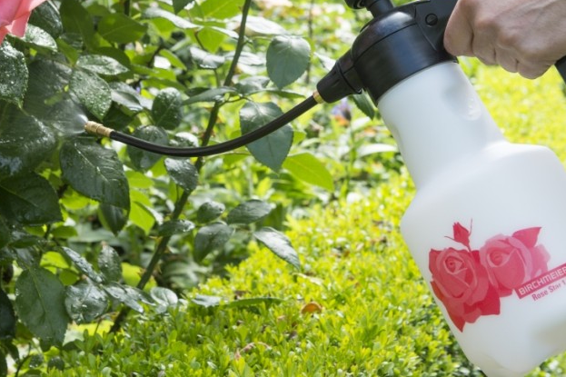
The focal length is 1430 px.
Need to know how much deeper the thorny stem at x=232, y=66 is than the black spray hose at x=210, y=148. In cm, please.
About 17.2 centimeters
depth from camera for the point at x=493, y=16
In cm, please.
About 80.3 centimeters
distance from camera to the point at x=75, y=114? In cm, please.
About 96.6 centimeters
Range to the point at x=73, y=130? In cm, please.
About 95.7 centimeters
